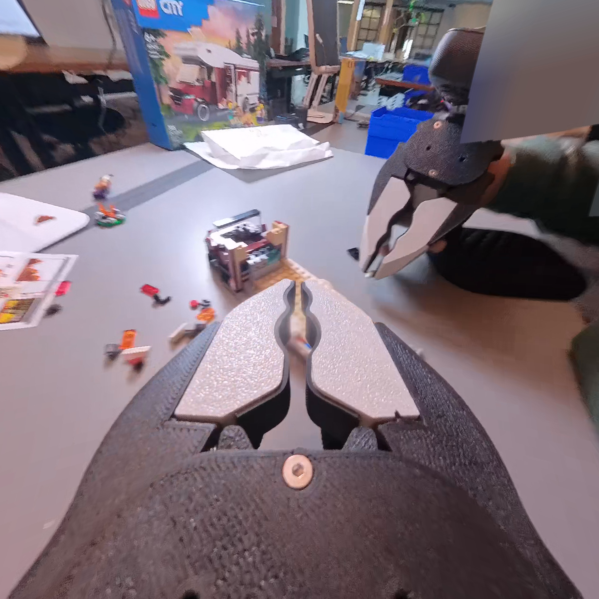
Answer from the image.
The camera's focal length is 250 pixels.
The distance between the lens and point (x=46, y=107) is 1.364 metres.
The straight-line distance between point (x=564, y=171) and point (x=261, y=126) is 0.543 metres.
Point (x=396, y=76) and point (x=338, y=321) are 3.316 metres apart.
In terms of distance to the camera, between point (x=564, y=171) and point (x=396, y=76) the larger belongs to point (x=396, y=76).
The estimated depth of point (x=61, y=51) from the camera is 1.467 metres.
